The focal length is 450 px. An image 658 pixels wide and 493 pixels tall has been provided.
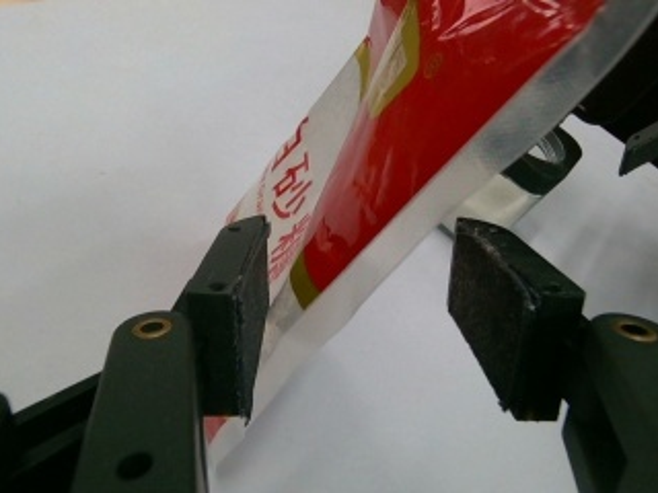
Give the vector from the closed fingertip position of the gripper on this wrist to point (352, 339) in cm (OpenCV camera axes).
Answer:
(0.6, 5.1, 14.0)

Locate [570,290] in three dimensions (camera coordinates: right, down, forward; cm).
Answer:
(3.9, 0.7, 7.3)

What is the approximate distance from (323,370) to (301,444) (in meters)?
0.040

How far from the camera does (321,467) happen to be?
0.205 metres

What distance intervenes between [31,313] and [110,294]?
0.108 feet

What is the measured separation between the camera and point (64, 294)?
20.5 centimetres

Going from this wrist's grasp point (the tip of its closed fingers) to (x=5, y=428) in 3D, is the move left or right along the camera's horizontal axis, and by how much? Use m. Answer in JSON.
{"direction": "left", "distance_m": 0.048}

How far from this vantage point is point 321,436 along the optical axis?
0.700 ft

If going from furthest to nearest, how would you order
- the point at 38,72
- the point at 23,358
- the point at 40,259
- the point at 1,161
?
the point at 38,72 → the point at 1,161 → the point at 40,259 → the point at 23,358

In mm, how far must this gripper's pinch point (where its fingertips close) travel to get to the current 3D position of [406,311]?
176

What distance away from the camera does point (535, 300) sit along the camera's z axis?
0.073 metres

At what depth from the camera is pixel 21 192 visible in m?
0.226

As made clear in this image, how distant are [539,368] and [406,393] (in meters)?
0.180

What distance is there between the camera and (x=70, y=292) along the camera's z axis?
0.678ft

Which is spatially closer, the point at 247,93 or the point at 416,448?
the point at 416,448

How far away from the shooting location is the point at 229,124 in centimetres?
31.4

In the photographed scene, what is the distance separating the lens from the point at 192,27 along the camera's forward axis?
0.363m

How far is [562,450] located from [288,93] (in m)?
0.314

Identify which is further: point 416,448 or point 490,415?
point 490,415

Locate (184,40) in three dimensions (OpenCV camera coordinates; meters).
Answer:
(-0.115, -0.164, 0.350)

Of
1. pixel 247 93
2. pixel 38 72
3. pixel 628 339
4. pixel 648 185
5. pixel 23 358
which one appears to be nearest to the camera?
pixel 628 339

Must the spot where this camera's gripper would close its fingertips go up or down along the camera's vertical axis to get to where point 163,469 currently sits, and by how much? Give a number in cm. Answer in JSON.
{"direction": "down", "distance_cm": 2.2}

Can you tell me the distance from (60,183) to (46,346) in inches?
3.69

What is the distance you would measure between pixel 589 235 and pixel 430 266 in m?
0.190

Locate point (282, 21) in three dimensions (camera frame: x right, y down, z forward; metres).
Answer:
(-0.044, -0.214, 0.421)

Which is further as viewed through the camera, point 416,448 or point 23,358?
point 416,448

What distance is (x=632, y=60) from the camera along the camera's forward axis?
11.12 inches
